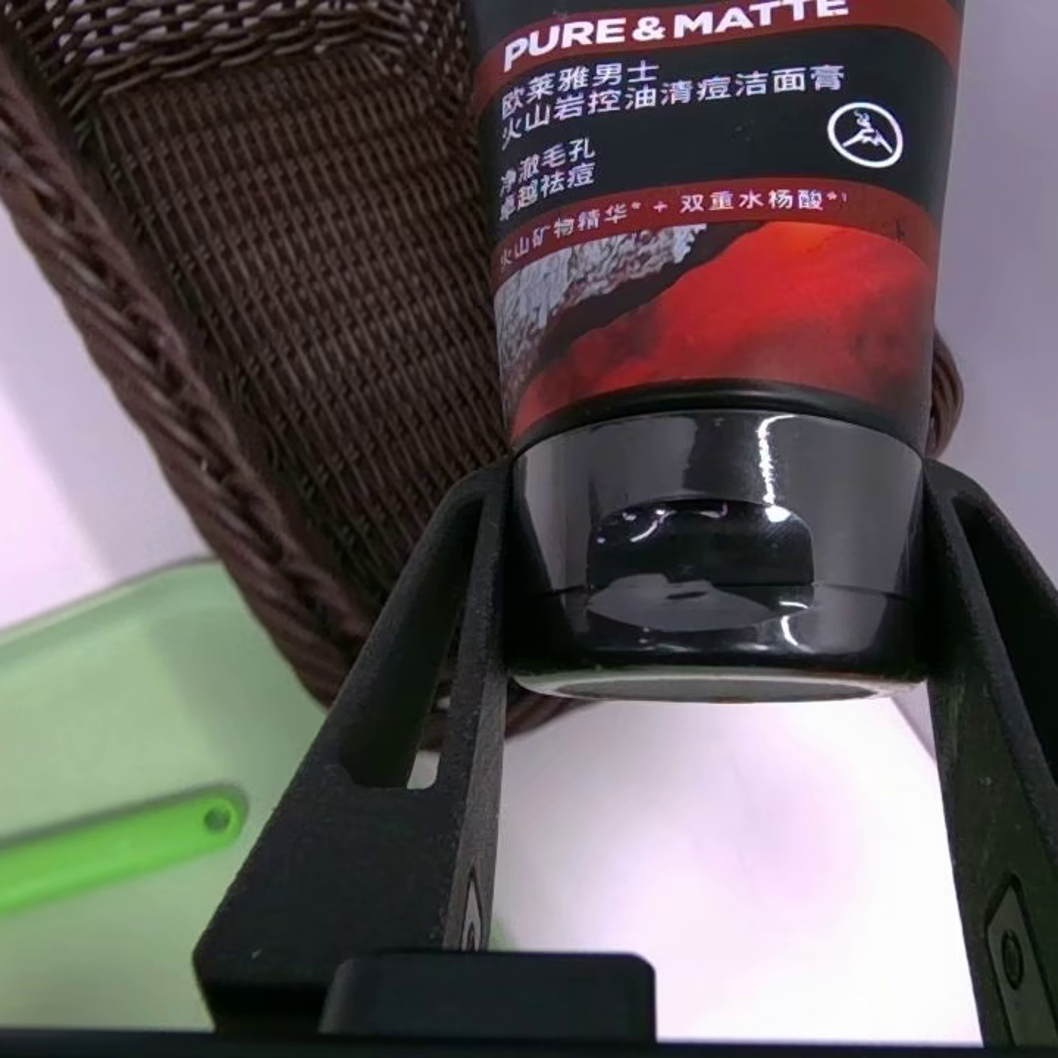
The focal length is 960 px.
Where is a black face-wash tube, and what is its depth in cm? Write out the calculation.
Location: (714, 134)
Endpoints: (498, 350), (930, 350)
Size in pixels = 930 − 498 = 432 px
Real size ≈ 5.2 cm
Depth = focal length × real size / size in pixels = 960 × 5.2 / 432 = 11.6 cm
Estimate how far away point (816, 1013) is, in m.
0.287
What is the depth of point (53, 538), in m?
0.266
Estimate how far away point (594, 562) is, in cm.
10.2
